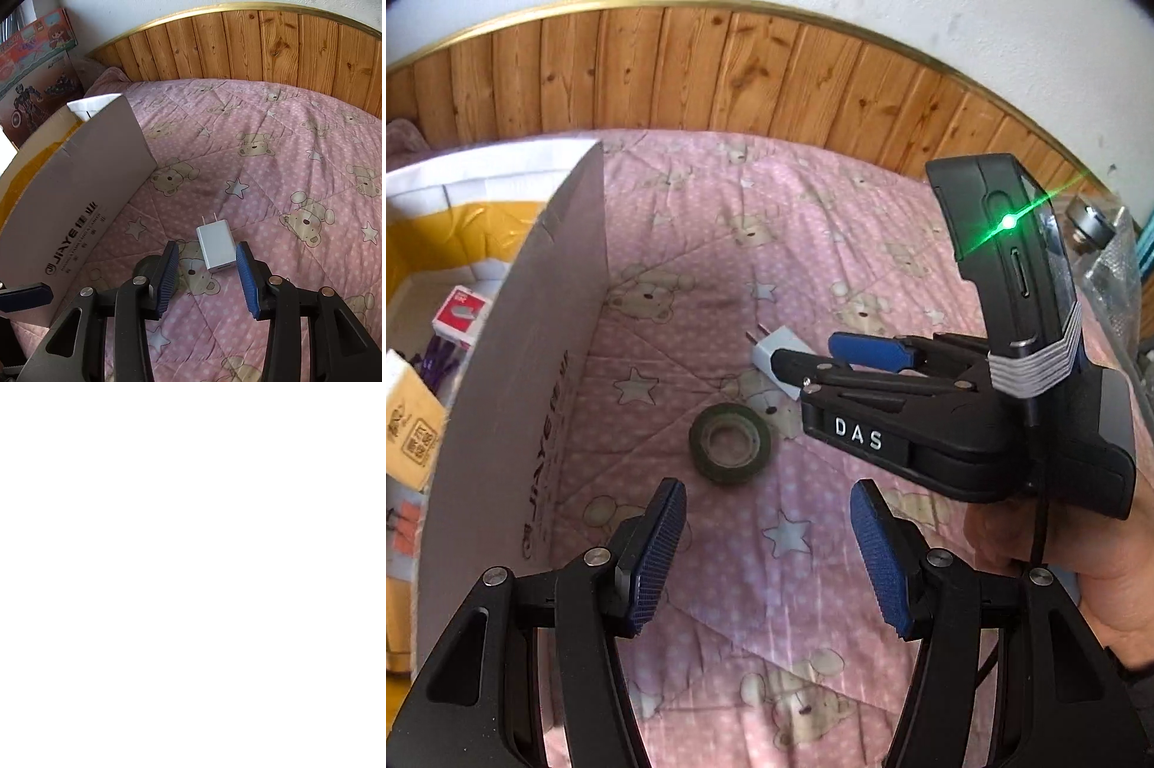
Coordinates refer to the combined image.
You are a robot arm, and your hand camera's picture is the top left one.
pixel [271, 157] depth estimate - 22.2 centimeters
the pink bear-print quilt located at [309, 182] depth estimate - 18.5 centimeters
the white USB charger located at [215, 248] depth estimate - 15.0 centimeters
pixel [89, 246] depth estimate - 19.1 centimeters
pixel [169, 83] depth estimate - 48.5 centimeters
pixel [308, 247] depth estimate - 14.3 centimeters
